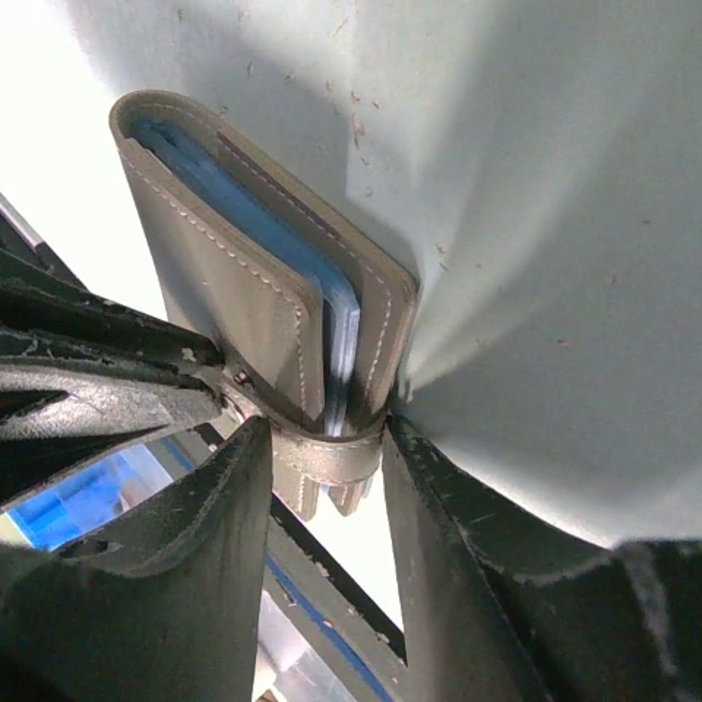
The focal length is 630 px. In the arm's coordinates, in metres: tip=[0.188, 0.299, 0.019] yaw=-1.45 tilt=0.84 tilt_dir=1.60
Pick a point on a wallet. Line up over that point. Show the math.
Wallet: at (277, 278)
Where the gripper would land: (328, 426)
Error right in the image ≈ -0.005 m
Error up in the image ≈ 0.047 m
Image right, in the arm's axes = (cos(yaw), sin(yaw)) = (cos(-1.45), sin(-1.45)) = (0.121, -0.993)
Image up, in the arm's axes = (-sin(yaw), cos(yaw)) = (0.993, 0.121)
Move = error right × image right + error up × image up = -0.005 × (0.121, -0.993) + 0.047 × (0.993, 0.121) = (0.046, 0.011) m
New position = tip + move = (0.188, 0.299) + (0.046, 0.011) = (0.234, 0.310) m
Length of the move = √(0.046² + 0.011²) = 0.047 m
Lined up before moving (within 0.02 m)? 0.047 ≥ 0.02, so no
